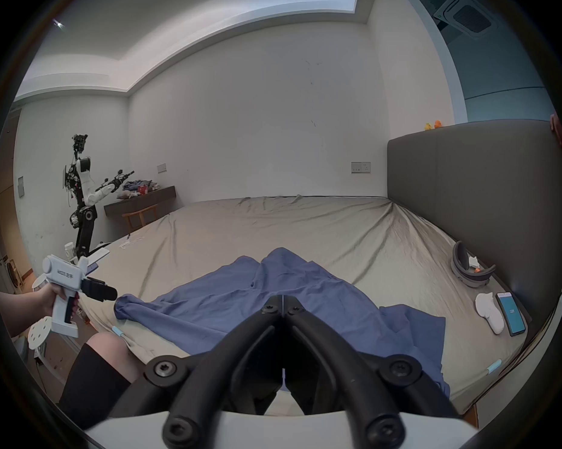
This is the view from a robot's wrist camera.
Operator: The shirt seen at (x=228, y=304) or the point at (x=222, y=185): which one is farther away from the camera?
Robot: point at (x=222, y=185)
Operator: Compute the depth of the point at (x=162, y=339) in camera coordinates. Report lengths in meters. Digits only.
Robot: 0.260
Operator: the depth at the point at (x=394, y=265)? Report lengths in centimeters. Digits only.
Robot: 44.3
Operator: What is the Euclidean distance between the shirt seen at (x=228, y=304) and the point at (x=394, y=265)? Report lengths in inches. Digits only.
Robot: 18.9
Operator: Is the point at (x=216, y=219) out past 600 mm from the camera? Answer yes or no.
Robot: yes
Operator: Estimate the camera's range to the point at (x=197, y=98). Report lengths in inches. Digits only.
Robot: 52.5
